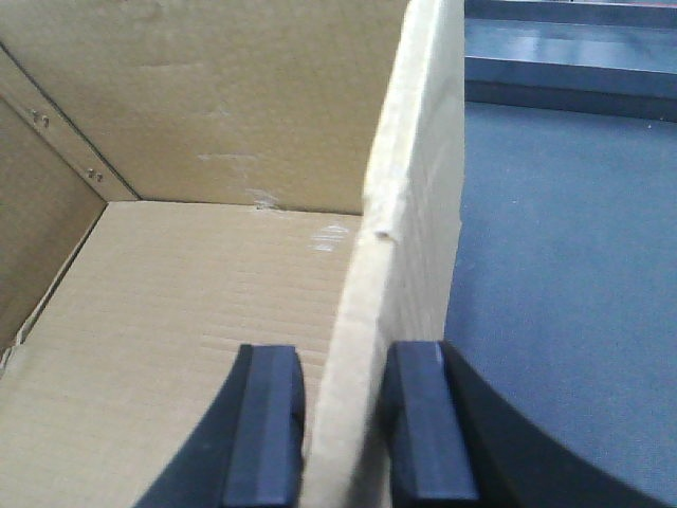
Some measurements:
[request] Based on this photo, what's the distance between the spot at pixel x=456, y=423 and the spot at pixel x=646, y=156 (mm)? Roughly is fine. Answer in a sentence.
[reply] The estimated distance from the spot at pixel x=646, y=156 to the spot at pixel x=456, y=423 is 708 mm.
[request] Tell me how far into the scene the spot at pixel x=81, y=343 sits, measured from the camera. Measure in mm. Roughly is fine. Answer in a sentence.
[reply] In camera coordinates, the spot at pixel x=81, y=343 has a depth of 357 mm.
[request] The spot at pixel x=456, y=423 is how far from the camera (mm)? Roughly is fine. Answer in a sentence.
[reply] Judging by eye, the spot at pixel x=456, y=423 is 82 mm from the camera.
